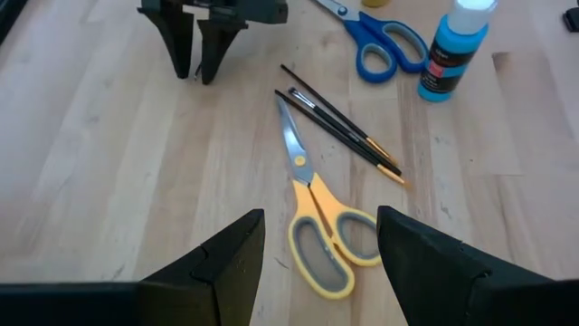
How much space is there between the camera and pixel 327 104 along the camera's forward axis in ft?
0.952

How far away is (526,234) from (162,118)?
35.1 cm

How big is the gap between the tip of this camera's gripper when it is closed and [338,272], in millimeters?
134

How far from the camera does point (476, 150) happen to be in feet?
0.831

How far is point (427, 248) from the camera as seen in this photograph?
0.238ft

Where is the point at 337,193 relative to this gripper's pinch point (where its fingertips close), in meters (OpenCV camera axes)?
(0.030, 0.005, 0.147)

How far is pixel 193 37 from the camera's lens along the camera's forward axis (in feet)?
1.185

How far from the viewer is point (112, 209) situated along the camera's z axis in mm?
283

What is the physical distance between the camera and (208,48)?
0.299 meters

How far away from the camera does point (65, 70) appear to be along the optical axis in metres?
0.374

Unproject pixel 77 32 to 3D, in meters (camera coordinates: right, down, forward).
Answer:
(-0.297, -0.185, 0.401)

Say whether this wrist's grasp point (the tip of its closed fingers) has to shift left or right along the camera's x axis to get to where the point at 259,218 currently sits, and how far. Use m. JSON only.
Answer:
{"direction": "left", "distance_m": 0.021}

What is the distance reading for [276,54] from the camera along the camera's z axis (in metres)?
0.332

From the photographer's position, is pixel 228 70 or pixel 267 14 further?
pixel 228 70

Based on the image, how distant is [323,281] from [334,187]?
78 millimetres

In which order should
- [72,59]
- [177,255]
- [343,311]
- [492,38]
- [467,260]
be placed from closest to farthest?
[467,260], [343,311], [177,255], [492,38], [72,59]

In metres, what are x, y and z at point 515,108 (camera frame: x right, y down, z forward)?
(0.203, -0.053, 0.263)

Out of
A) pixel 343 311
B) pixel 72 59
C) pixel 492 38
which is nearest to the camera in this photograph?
pixel 343 311

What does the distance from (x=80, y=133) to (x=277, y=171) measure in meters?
0.235

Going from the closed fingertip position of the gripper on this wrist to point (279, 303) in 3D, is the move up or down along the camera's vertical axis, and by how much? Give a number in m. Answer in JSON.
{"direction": "down", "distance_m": 0.088}

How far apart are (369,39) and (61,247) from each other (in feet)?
1.209

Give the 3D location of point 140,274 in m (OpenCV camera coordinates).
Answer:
(-0.132, 0.095, 0.253)

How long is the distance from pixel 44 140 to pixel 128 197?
0.144 metres

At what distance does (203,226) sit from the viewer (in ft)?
0.863

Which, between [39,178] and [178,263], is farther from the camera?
[39,178]

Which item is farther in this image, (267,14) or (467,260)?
(267,14)

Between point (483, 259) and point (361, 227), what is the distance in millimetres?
178
